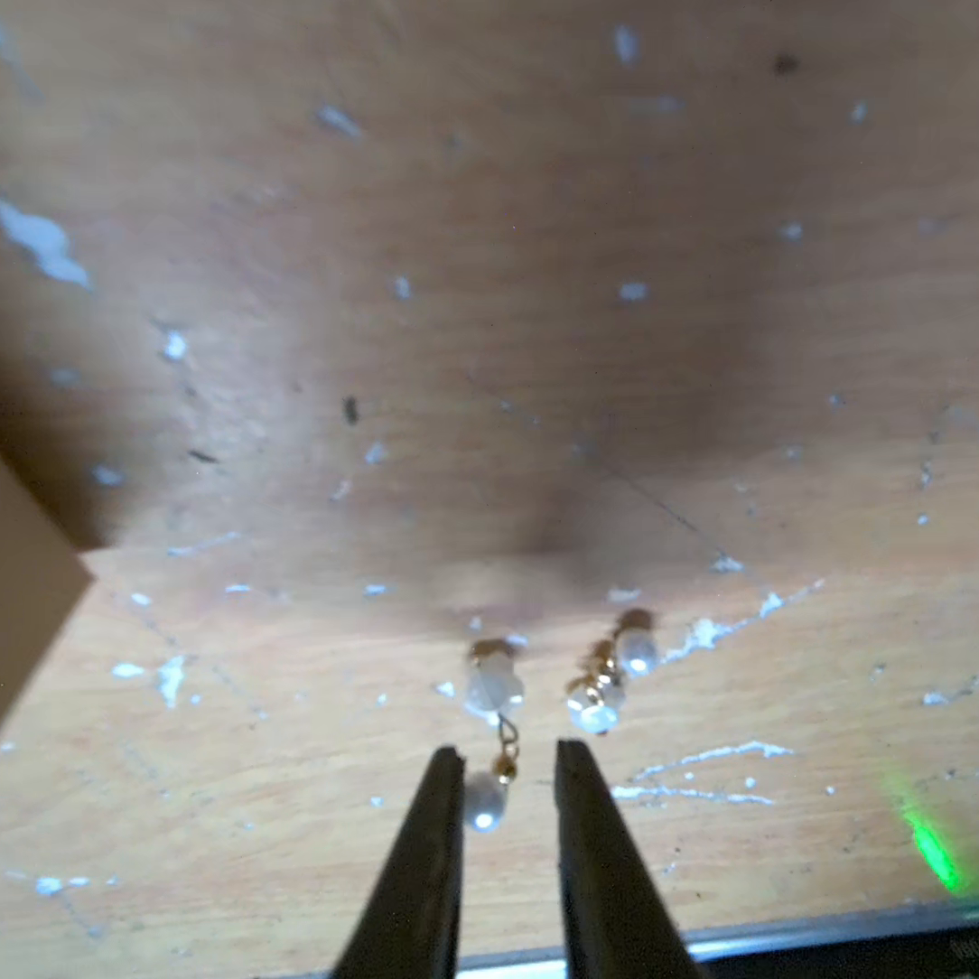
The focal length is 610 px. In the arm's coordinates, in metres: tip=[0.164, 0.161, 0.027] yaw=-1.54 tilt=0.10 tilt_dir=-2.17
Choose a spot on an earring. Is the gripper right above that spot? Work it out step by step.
Earring: at (626, 657)
Going straight down, the gripper lands at: (506, 662)
Error right in the picture ~ 0.023 m
Error up in the picture ~ 0.001 m
Picture right, in the arm's axes = (cos(yaw), sin(yaw)) = (cos(-1.54), sin(-1.54)) = (0.031, -1.000)
Picture up, in the arm's axes = (-sin(yaw), cos(yaw)) = (1.000, 0.031)
Move = error right * picture right + error up * picture up = 0.023 * (0.031, -1.000) + 0.001 * (1.000, 0.031) = (0.002, -0.023) m
Target = tip + move = (0.164, 0.161) + (0.002, -0.023) = (0.166, 0.138) m
Length of the move = sqrt(0.002**2 + (-0.023)**2) = 0.023 m
Lined up (within 0.02 m)? 0.023 >= 0.02, so no
